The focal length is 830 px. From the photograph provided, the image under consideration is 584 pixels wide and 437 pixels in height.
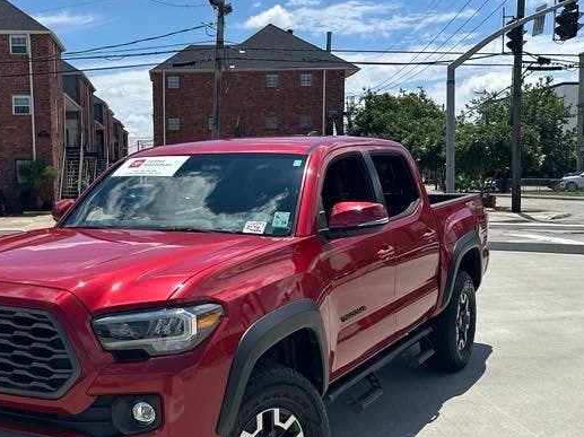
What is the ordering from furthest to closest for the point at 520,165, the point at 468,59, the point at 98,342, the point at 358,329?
the point at 520,165
the point at 468,59
the point at 358,329
the point at 98,342

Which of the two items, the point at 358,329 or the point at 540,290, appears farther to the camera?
the point at 540,290

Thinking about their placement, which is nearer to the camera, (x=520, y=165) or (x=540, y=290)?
(x=540, y=290)

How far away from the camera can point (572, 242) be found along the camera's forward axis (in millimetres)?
19050

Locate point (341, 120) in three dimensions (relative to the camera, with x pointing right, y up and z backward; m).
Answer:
(2.90, 5.88, -51.01)

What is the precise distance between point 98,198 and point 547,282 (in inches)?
352

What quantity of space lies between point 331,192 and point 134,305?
2.02 m

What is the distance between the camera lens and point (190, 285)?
10.8ft

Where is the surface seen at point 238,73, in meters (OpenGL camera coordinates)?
(-3.31, 8.83, -51.17)

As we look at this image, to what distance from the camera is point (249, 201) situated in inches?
179

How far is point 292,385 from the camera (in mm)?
3706

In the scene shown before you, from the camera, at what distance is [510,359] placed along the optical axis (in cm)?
748

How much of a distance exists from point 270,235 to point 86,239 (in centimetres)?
95

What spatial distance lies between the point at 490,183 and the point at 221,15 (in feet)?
57.7

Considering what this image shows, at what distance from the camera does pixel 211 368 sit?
3.24m

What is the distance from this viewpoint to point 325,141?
5111 mm

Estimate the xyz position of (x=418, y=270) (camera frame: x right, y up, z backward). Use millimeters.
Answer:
(848, -358, -5758)

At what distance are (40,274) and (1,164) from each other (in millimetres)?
38510

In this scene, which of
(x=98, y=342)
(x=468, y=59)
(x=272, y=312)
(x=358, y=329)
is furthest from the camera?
(x=468, y=59)

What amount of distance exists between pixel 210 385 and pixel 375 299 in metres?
1.91

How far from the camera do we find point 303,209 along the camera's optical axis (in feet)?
14.3

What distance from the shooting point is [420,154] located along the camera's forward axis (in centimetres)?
3964
